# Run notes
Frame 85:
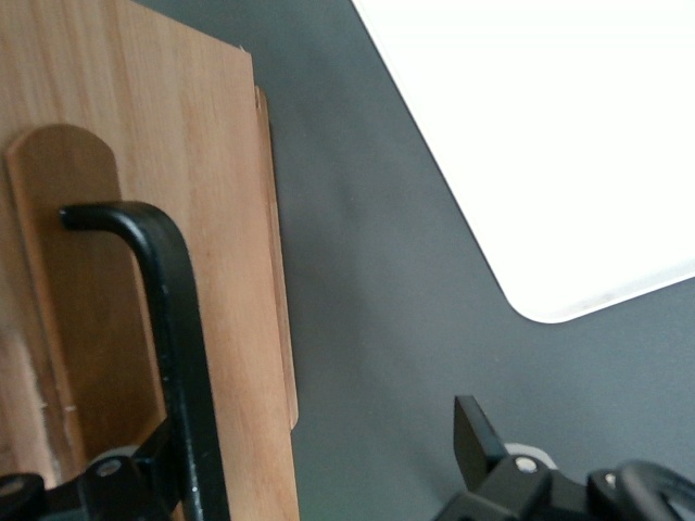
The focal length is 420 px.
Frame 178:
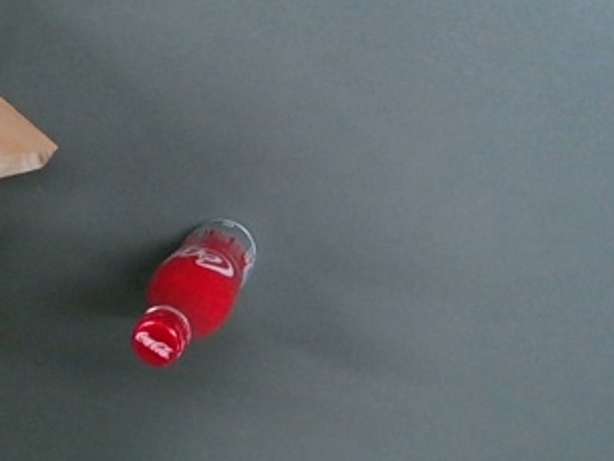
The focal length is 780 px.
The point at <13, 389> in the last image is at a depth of 62.5 cm.
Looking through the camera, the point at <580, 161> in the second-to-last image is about 30.8 cm away.
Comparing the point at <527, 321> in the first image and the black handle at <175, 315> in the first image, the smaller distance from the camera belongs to the black handle at <175, 315> in the first image.
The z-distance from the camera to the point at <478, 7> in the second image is 54.0 cm.
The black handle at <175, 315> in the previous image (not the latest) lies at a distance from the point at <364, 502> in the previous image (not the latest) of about 43.5 cm.
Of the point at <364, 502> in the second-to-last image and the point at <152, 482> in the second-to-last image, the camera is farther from the point at <364, 502> in the second-to-last image.
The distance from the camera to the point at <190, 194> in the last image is 57.9 cm.
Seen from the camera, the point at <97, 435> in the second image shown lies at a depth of 63.1 cm.
